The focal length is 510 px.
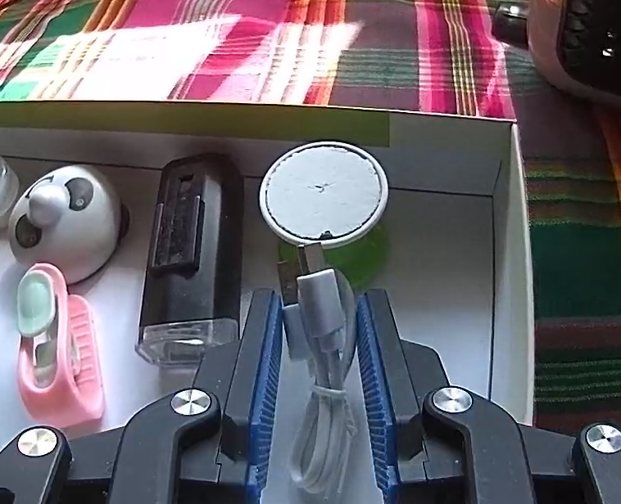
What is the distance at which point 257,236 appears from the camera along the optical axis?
16.5 cm

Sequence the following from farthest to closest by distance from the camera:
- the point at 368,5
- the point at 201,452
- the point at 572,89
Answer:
the point at 368,5 → the point at 572,89 → the point at 201,452

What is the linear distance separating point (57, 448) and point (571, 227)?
15.8 centimetres

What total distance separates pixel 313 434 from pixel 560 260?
9.3 cm

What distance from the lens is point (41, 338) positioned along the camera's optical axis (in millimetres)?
129

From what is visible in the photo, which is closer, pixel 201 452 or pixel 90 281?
pixel 201 452

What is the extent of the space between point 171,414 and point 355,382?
0.218 ft

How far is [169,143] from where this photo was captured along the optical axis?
0.559 feet

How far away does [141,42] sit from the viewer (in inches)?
9.49

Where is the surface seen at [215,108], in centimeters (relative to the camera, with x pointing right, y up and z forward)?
(-3.0, 4.5, 15.3)

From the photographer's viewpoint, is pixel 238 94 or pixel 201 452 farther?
pixel 238 94

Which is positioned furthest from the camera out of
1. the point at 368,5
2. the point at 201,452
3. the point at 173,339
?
the point at 368,5

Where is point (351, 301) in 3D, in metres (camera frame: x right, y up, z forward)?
(0.010, -0.012, 0.122)

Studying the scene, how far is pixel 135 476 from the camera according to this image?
66mm

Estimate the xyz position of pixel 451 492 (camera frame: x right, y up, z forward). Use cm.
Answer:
(2.2, -3.9, 7.2)

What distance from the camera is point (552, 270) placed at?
0.148m

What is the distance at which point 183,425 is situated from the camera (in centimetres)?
7.8

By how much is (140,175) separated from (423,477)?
0.499 feet

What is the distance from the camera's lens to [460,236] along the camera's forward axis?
6.12 inches

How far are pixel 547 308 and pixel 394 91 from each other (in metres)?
0.109

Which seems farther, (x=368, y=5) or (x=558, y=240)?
(x=368, y=5)

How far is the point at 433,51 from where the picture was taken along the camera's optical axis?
210 mm

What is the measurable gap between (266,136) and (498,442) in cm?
11.7
